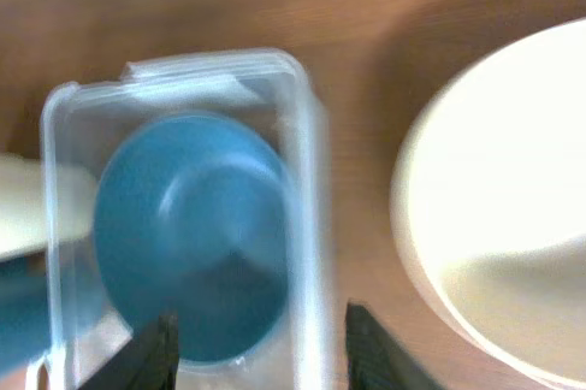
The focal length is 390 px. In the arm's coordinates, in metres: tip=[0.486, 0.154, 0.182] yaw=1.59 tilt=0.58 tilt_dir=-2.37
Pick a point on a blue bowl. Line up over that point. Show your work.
Blue bowl: at (189, 252)
Where the gripper would land: (365, 230)
Offset right in the image ≈ -0.129 m
Offset up in the image ≈ -0.023 m
Image right, in the arm's axes = (cos(yaw), sin(yaw)) = (cos(1.59), sin(1.59)) = (-0.019, 1.000)
Image up, in the arm's axes = (-sin(yaw), cos(yaw)) = (-1.000, -0.019)
Move = offset right × image right + offset up × image up = -0.129 × (-0.019, 1.000) + (-0.023) × (-1.000, -0.019) = (0.025, -0.129) m
Target = tip + move = (0.486, 0.154) + (0.025, -0.129) = (0.511, 0.025) m
Length of the move = √(0.025² + (-0.129)²) = 0.131 m
Lined up already (within 0.02 m)? 0.131 ≥ 0.02, so no
